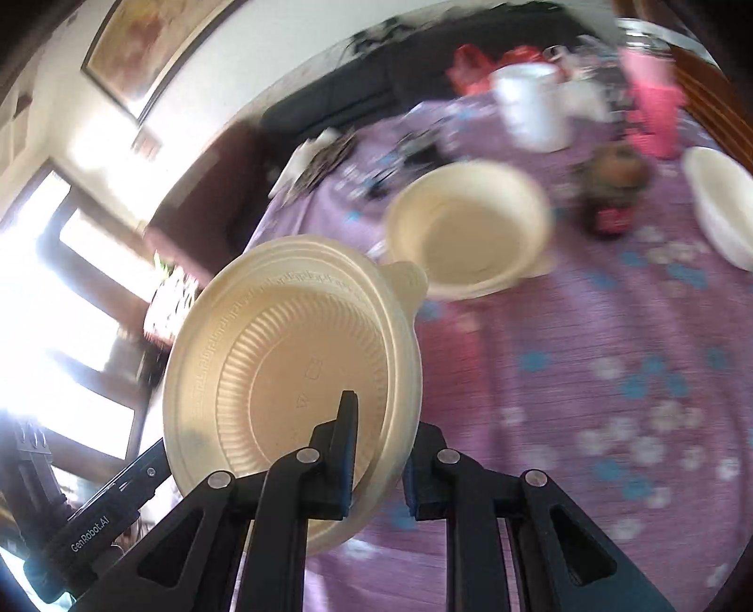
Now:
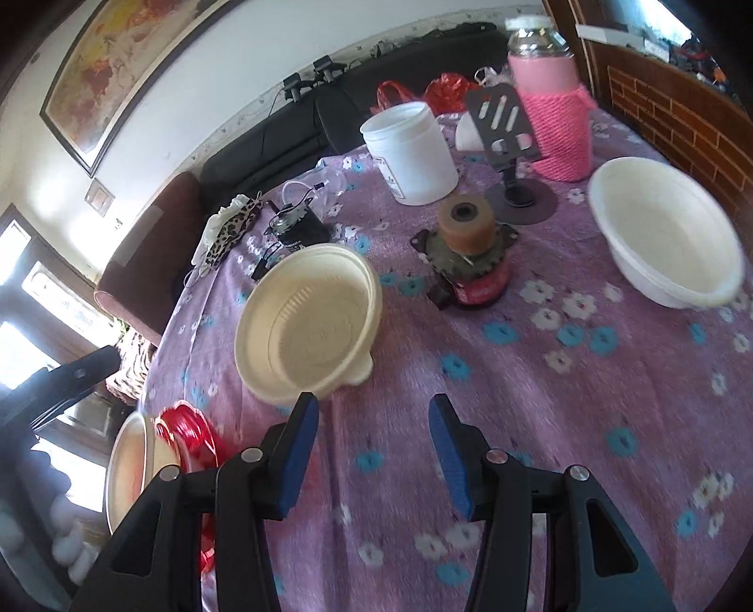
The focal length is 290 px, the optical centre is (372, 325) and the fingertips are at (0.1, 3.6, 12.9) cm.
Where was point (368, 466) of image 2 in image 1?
[533, 366]
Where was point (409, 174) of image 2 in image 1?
[537, 123]
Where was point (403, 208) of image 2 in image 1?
[524, 152]
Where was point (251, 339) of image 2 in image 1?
[400, 237]
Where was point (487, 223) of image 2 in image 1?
[638, 167]
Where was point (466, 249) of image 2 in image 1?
[626, 182]
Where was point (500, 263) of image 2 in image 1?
[637, 202]
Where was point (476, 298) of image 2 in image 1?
[619, 227]
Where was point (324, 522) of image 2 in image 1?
[488, 425]
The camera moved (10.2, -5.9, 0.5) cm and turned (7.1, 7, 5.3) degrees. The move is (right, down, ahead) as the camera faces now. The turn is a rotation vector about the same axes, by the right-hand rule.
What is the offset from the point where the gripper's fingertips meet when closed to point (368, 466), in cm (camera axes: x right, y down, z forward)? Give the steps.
In image 1: (533, 366)
Lens distortion: too large to triangulate
Depth: about 19.1 cm
Right of the camera: about -0.3 cm
Down from the camera: about 10.1 cm
From the fingertips = (right, down, depth) - fingertips = (-0.3, 10.1, 19.1) - (0.1, 3.6, 12.9) = (-0.4, 6.5, 6.2) cm
Between the fingers? no
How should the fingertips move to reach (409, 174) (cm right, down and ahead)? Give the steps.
In image 1: (537, 123)
Lens distortion: too large to triangulate
Depth: about 28.0 cm
Right of the camera: about 4.0 cm
Down from the camera: about -16.3 cm
From the fingertips = (right, down, depth) - fingertips = (4.0, -16.3, 28.0) - (0.1, 3.6, 12.9) = (3.9, -19.9, 15.1) cm
Between the fingers? no
